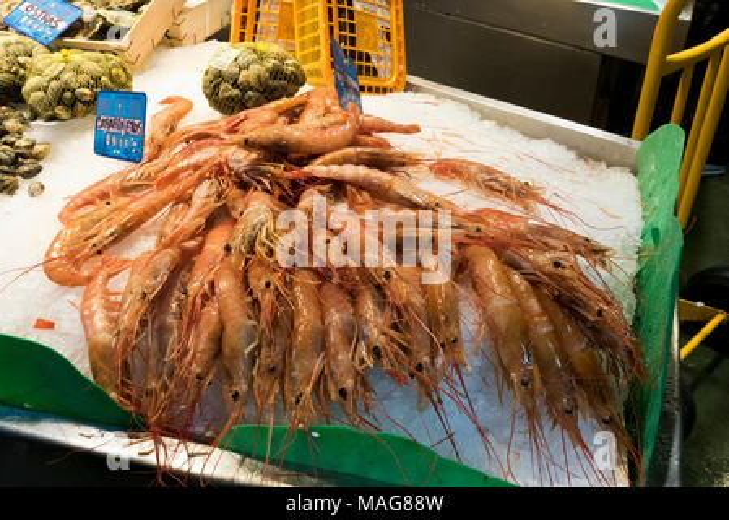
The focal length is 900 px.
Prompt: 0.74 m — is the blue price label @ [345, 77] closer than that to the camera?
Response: no

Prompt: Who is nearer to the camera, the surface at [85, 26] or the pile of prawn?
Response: pile of prawn

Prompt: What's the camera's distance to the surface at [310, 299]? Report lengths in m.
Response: 1.02

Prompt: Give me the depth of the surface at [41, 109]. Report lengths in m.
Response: 1.37

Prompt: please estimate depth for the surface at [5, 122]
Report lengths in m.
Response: 1.36

